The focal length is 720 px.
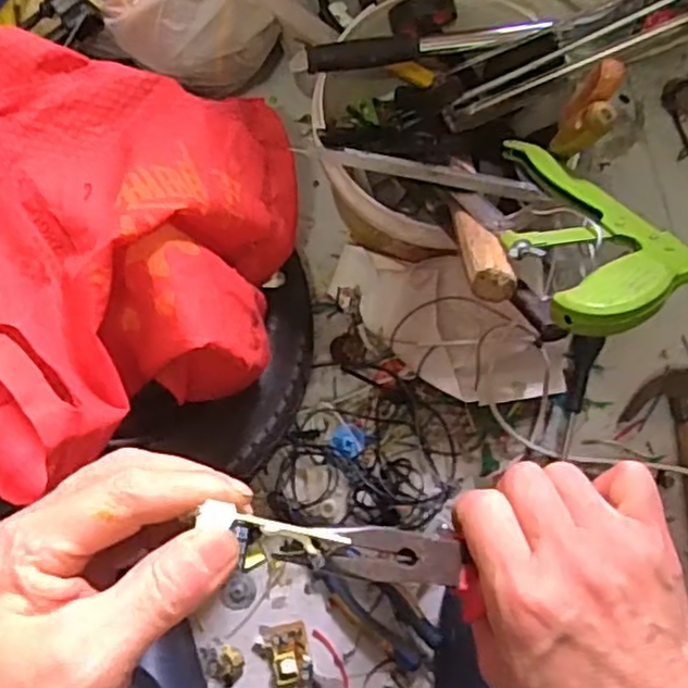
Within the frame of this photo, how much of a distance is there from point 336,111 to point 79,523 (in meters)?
0.582

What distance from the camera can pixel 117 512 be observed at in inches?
9.79

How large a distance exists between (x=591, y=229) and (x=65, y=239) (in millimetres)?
376

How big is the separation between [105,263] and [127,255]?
0.034 m

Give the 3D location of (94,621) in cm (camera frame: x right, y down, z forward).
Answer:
(-8.1, 9.0, 23.1)

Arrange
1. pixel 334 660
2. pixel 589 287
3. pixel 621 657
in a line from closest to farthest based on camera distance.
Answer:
pixel 621 657
pixel 589 287
pixel 334 660

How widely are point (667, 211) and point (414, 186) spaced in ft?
0.986

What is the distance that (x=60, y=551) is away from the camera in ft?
0.800

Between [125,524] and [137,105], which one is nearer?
[125,524]

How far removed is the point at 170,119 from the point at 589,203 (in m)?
0.317

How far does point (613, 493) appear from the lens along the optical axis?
0.329m

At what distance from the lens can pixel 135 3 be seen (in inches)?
24.93

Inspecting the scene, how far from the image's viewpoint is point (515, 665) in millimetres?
293

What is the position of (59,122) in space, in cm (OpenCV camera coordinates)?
(-21.7, -16.9, 53.4)

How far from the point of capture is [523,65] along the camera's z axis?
0.629m

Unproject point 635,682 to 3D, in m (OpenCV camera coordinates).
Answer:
(0.114, 0.133, 0.287)

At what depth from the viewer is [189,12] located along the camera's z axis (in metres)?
0.625

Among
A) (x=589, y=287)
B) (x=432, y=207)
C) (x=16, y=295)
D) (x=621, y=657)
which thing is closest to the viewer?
(x=621, y=657)

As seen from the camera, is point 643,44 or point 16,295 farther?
point 643,44

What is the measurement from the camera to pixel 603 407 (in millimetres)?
727

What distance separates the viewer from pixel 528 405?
713 millimetres

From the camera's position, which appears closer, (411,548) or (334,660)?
(411,548)

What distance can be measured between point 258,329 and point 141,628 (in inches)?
13.30
